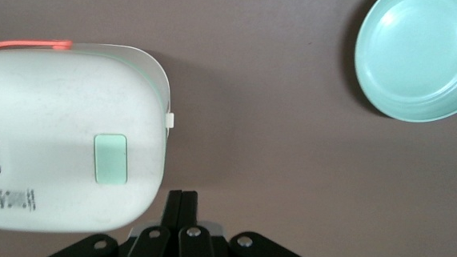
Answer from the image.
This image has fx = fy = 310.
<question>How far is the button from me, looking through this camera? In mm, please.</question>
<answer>About 243 millimetres</answer>
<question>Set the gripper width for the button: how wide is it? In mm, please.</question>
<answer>About 25 millimetres</answer>
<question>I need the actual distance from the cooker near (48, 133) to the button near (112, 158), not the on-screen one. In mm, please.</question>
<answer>About 52 millimetres</answer>
